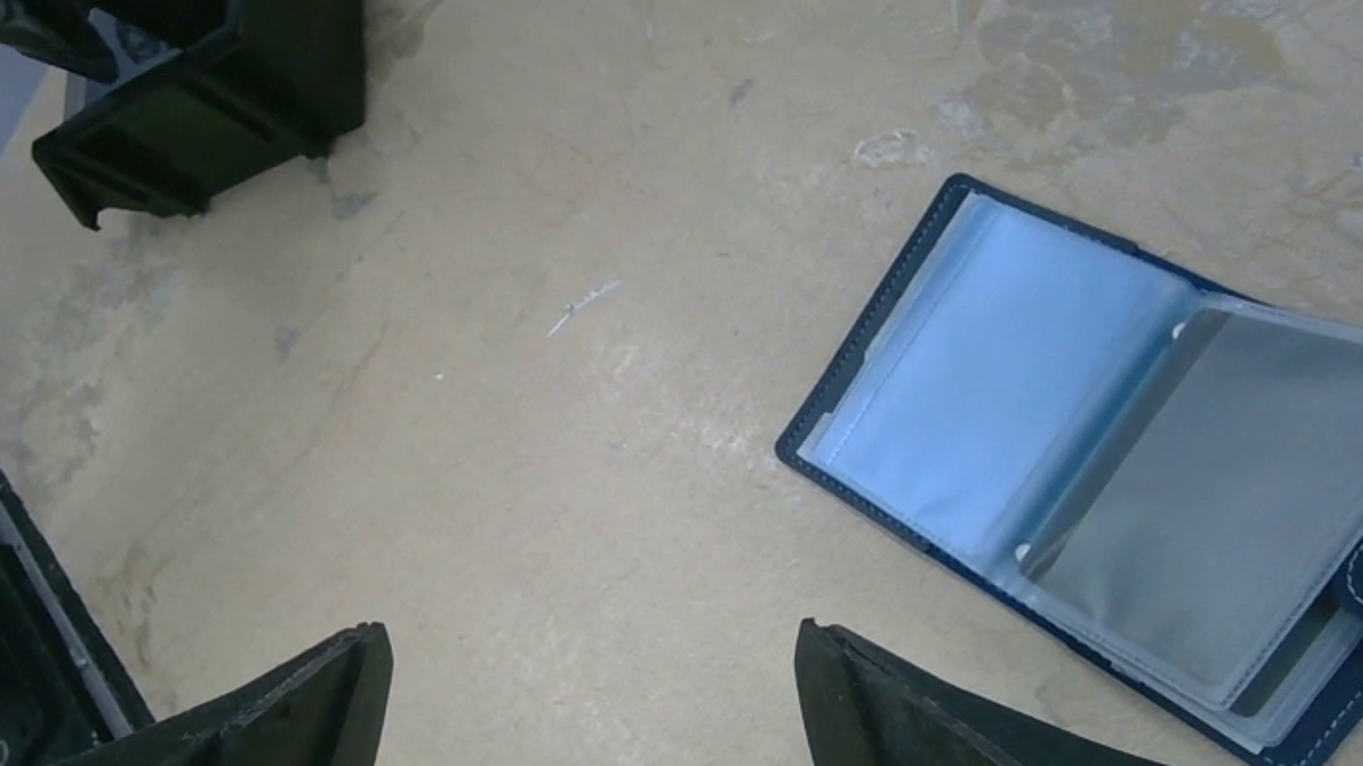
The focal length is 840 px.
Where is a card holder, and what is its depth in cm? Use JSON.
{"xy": [1100, 502], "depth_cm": 21.7}
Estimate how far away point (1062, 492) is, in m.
0.225
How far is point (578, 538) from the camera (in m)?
0.304
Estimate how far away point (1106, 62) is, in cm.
24.9
